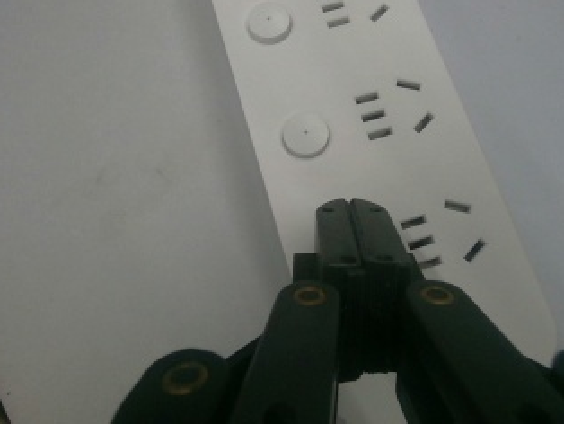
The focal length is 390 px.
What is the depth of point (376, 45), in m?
0.13
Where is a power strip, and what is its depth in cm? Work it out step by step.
Position in the image: (361, 133)
Edges: (278, 221), (474, 137)
Apparent size = √((474 − 278)² + (221 − 137)²) = 213 px
True size ≈ 6.6 cm
Distance from the camera = focal length × true size ÷ apparent size = 390 × 6.6 ÷ 213 = 12.1 cm
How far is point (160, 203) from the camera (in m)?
0.15
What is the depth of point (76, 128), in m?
0.16
